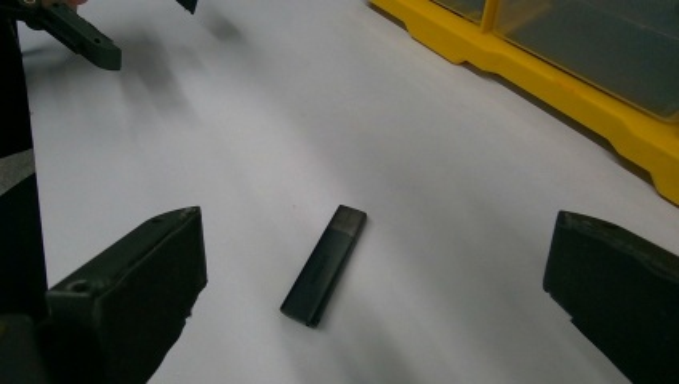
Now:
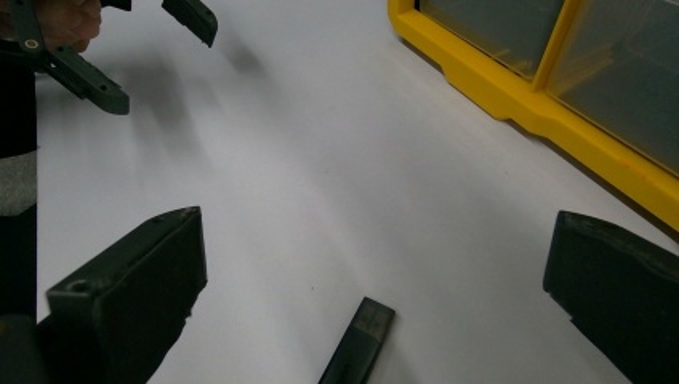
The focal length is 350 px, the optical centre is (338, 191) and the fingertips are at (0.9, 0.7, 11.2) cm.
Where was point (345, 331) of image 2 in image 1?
[322, 235]
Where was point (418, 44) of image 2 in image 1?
[383, 4]
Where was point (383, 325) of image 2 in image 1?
[356, 224]
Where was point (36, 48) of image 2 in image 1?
[33, 4]
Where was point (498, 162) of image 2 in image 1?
[456, 97]
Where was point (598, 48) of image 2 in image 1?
out of view
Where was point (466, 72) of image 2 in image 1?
[425, 23]
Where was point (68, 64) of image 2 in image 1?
[63, 19]
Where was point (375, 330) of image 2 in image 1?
[349, 228]
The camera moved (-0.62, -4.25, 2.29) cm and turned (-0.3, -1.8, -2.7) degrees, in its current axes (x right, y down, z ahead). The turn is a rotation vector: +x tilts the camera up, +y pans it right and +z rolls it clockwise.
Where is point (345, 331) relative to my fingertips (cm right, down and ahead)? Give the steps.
Same point in image 1: (322, 235)
Lens distortion: small
Corrected for the turn = (322, 235) rotated by (0.3, 1.8, 2.7) degrees = (331, 233)
Parallax in y = 233 - 331 = -98 px
Pixels from centre = 233 - 191 = 42 px
Depth = (focal length * move down - pixels from centre * move ahead) / parallax = (350 * (-4.25) - 42 * 2.29) / (-98) = (-1487.5 - 96.18) / (-98) = -1583.68 / (-98) = 16.2 cm
Right of the camera = (x - centre x) * depth / focal length = (345 - 338) * 16.2 / 350 = 0.3 cm
Down from the camera = (y - centre y) * depth / focal length = (331 - 191) * 16.2 / 350 = 6.5 cm
From the fingertips = (right, down, depth) - fingertips = (0.3, 6.5, 16.2) - (0.9, 0.7, 11.2) = (-0.6, 5.8, 5.0) cm
Would closing now pinch that exact spot? no
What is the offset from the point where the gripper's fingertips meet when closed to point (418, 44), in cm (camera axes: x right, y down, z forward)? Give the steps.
Same point in image 1: (383, 4)
Lens distortion: small
Corrected for the turn = (383, 4) rotated by (0.3, 1.8, 2.7) degrees = (403, 3)
Parallax in y = 3 - 44 = -41 px
Pixels from centre = 3 - 191 = -188 px
Depth = (focal length * move down - pixels from centre * move ahead) / parallax = (350 * (-4.25) - (-188) * 2.29) / (-41) = (-1487.5 - (-430.52)) / (-41) = -1056.98 / (-41) = 25.8 cm
Right of the camera = (x - centre x) * depth / focal length = (418 - 338) * 25.8 / 350 = 5.9 cm
Down from the camera = (y - centre y) * depth / focal length = (44 - 191) * 25.8 / 350 = -10.8 cm
From the fingertips = (right, down, depth) - fingertips = (5.9, -10.8, 25.8) - (0.9, 0.7, 11.2) = (5.0, -11.5, 14.6) cm
Would closing now pinch that exact spot? no
